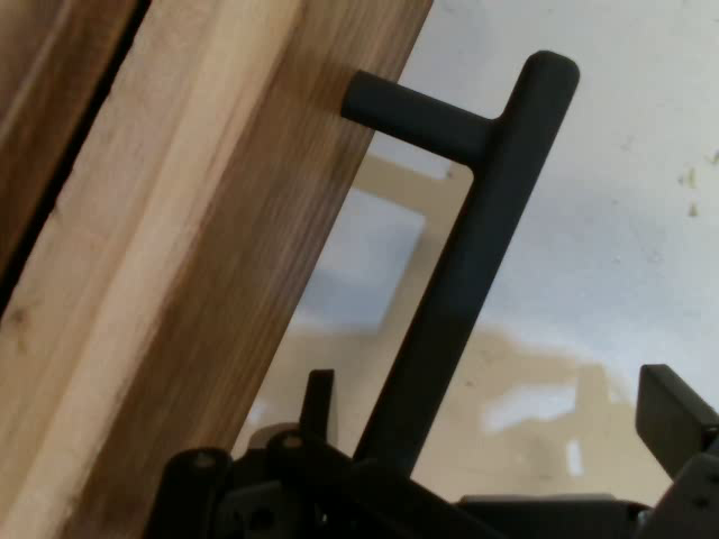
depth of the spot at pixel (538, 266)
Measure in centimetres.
24.4 cm.
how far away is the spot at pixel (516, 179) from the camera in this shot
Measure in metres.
0.174 m.
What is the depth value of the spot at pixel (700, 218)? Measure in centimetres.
24.0 cm.
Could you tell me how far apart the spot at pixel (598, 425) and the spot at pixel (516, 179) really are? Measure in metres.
0.105 m.
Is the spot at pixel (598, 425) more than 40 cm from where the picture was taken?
No.
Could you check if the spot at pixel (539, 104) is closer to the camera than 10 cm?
No.
